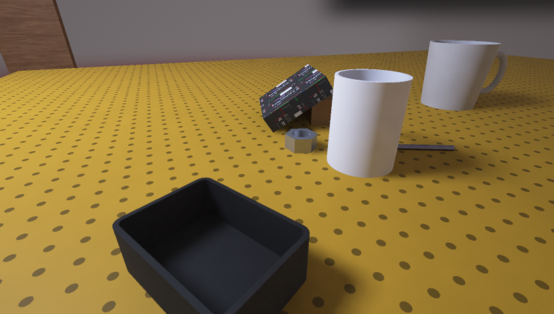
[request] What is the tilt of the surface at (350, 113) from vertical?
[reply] 0 degrees
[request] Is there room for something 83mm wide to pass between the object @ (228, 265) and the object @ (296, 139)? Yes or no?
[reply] Yes
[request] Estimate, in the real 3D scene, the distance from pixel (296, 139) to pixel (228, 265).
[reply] 163mm
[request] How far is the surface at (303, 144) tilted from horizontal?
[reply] 90 degrees
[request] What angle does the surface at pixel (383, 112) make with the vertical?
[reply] 0 degrees
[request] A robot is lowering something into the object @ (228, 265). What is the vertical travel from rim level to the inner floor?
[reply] 30mm
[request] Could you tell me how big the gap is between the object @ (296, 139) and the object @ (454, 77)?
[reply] 270mm
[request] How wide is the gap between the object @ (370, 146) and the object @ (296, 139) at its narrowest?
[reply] 18mm
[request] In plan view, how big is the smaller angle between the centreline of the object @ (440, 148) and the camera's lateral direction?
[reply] 3 degrees
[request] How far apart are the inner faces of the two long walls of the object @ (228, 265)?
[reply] 59mm
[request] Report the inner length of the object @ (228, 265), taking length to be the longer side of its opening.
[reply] 85mm
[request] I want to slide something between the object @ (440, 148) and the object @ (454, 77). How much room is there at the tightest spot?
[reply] 173mm
